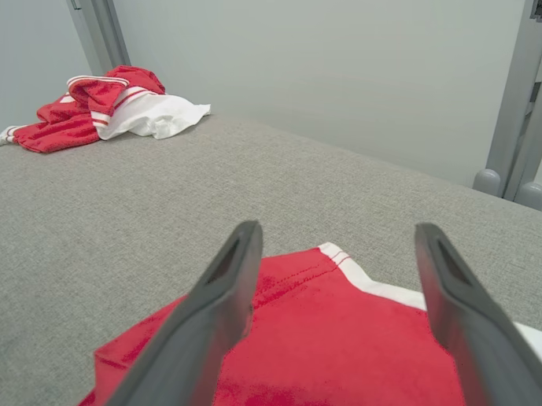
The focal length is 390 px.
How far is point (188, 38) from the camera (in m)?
0.880
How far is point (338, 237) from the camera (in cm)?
29.2
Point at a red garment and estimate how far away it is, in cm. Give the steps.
Pixel: (81, 111)
Edges: (28, 149), (142, 68)
Size in pixels = √((142 - 28)² + (149 - 68)²) = 140 px
Real size ≈ 17.6 cm
Depth = focal length · real size / size in pixels = 390 · 17.6 / 140 = 49.0 cm
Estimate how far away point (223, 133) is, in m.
0.467
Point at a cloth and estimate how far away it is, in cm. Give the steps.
Pixel: (116, 103)
Edges: (85, 75), (93, 141)
Size in pixels = √((93 - 85)² + (141 - 75)²) = 66 px
Real size ≈ 7.4 cm
Depth = focal length · real size / size in pixels = 390 · 7.4 / 66 = 43.7 cm
